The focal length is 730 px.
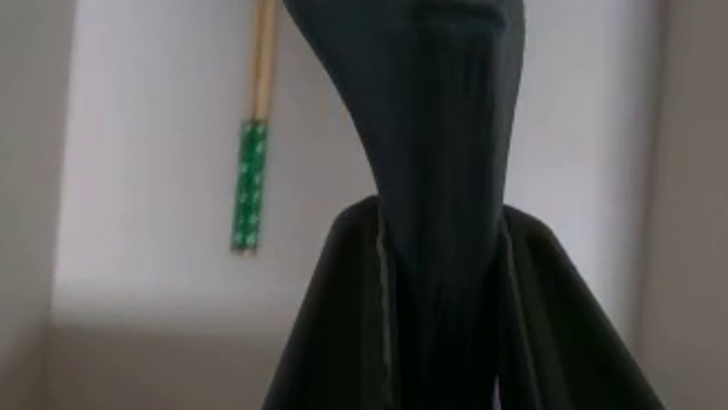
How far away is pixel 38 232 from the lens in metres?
0.387

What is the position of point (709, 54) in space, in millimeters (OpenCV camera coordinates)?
(159, -69, 333)

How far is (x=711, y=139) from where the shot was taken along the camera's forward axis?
0.320m

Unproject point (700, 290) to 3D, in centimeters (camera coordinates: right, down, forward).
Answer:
(14.8, 3.8, 31.2)

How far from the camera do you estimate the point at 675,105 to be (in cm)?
37.0

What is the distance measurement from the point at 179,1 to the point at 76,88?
74 mm

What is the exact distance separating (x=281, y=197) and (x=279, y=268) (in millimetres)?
39

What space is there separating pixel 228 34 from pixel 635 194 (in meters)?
0.240

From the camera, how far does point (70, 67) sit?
406mm

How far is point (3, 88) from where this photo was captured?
344mm

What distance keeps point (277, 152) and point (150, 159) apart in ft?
0.230

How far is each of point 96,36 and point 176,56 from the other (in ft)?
0.147

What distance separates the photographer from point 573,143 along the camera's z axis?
39.8 centimetres

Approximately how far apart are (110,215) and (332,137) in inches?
5.13

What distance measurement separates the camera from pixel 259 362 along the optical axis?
15.72 inches

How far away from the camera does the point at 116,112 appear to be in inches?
16.10

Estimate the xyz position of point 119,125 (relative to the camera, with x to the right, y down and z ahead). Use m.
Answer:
(-0.134, -0.043, 0.409)

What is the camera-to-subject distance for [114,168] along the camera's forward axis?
408mm
